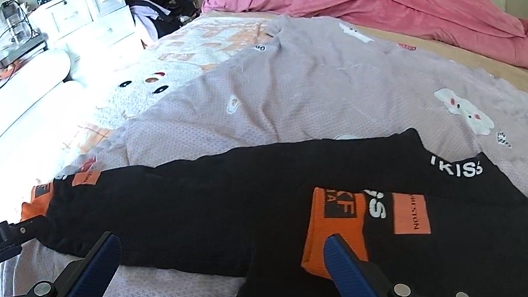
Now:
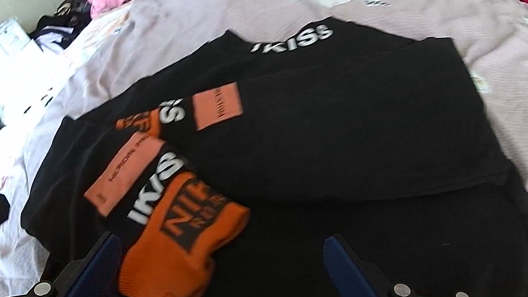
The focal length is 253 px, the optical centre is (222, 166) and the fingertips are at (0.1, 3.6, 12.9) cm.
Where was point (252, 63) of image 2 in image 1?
[431, 177]
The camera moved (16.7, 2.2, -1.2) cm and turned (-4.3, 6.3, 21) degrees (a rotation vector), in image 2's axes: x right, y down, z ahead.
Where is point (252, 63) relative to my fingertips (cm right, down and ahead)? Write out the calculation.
Match in image 1: (431, 177)
Lens distortion: too large to triangulate
Depth by eye ≈ 24.2 cm
Right of the camera ≈ 3.1 cm
Down from the camera ≈ -10.5 cm
Offset = (right, down, depth) - fingertips = (3.1, -10.5, 24.2) - (0.1, 3.6, 12.9) = (3.0, -14.1, 11.3) cm
Between the fingers? no
